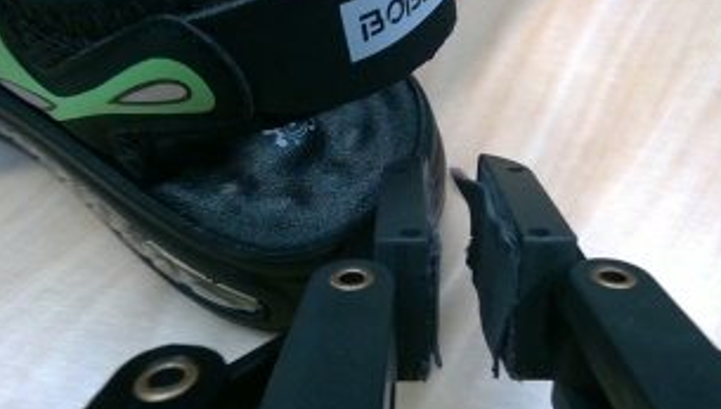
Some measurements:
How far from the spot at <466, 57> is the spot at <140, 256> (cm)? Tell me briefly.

The spot at <466, 57> lies at a distance from the spot at <140, 256> of about 10.8 centimeters.

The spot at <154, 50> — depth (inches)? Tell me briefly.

The spot at <154, 50> appears at a camera distance of 3.2 inches.

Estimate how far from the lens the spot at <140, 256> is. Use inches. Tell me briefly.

The spot at <140, 256> has a depth from the camera of 4.9 inches.

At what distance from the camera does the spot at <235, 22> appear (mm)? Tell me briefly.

The camera sees the spot at <235, 22> at a depth of 76 millimeters.

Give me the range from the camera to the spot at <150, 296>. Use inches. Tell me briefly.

The z-distance from the camera to the spot at <150, 296> is 4.9 inches.

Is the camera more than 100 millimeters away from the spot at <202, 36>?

no

